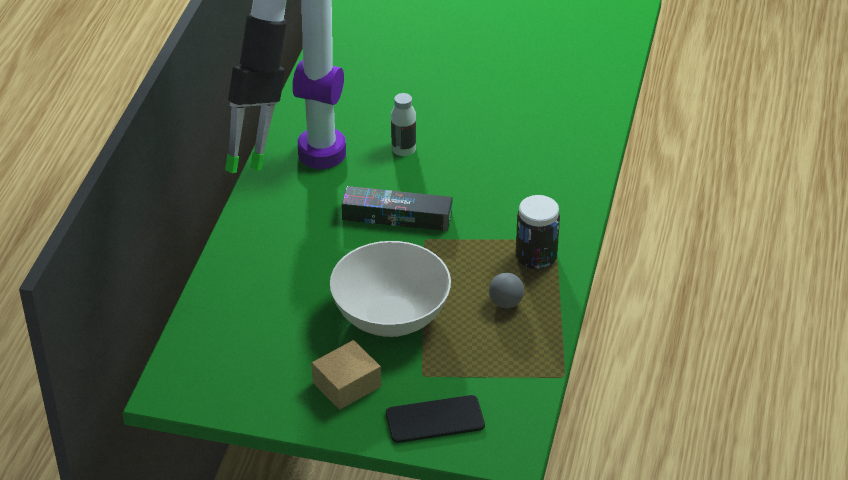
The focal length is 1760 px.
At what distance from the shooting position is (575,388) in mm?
3788

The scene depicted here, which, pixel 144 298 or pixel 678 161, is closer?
pixel 144 298

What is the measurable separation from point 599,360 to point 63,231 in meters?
1.569

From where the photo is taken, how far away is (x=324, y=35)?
114.99 inches

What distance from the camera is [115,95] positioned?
455.1 cm

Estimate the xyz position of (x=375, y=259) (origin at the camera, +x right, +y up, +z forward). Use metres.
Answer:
(-0.078, -0.031, 2.845)

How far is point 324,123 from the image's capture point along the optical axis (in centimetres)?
303.5

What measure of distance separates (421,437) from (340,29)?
1.056 meters

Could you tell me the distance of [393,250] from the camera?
2.844 meters

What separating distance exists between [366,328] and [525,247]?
1.035ft

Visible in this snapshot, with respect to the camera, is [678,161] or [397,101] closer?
[397,101]

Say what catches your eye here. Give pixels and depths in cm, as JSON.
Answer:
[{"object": "ball", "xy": [506, 290], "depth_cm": 278.7}, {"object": "bottle", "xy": [403, 126], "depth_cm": 306.5}]

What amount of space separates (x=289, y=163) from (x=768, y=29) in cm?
207.9

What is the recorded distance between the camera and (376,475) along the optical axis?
361.0 centimetres

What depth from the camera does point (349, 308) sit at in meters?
2.799

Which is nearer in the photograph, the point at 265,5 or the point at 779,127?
the point at 265,5

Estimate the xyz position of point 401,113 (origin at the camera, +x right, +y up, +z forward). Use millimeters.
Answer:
(-39, 219, 3053)

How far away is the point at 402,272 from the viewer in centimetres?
285.0
